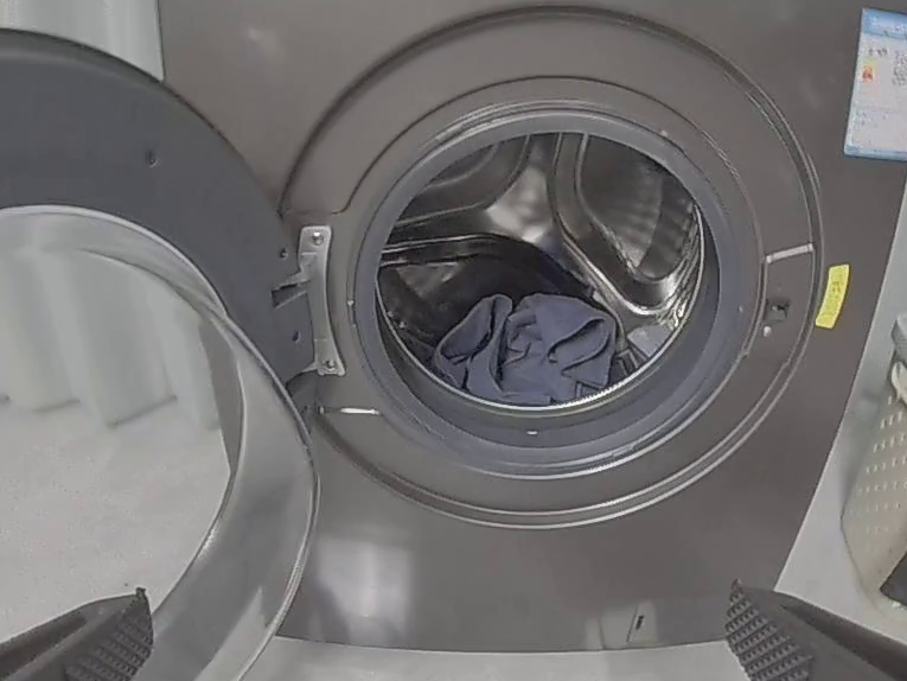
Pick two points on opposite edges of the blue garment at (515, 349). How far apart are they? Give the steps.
Actual size ≈ 20.2 cm
Edge pixels: (436, 349), (615, 349)
Size in pixels = 615 - 436 = 179 px
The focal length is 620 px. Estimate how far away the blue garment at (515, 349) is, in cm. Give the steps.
Distance = focal length * actual size / size in pixels = 620 * 20.2 / 179 = 70.0 cm
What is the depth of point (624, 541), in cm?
57.3
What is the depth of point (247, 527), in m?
0.393
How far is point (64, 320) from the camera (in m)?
0.999
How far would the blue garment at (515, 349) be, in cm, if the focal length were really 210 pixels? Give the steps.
Distance = focal length * actual size / size in pixels = 210 * 20.2 / 179 = 23.7 cm
